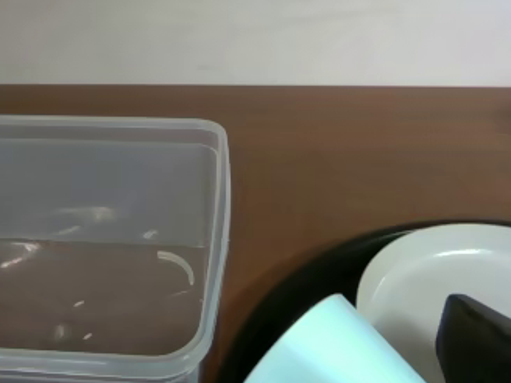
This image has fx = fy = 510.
(1) In the photo, does the light blue cup at (x=332, y=379) lie right or left of the plate at (x=510, y=267)?
Solution: left
(2) is the plate at (x=510, y=267) down or up from the light blue cup at (x=332, y=379) in the frame
Solution: up
(3) would the light blue cup at (x=332, y=379) travel farther from the camera or closer to it on its way to the plate at (x=510, y=267)?
Solution: farther
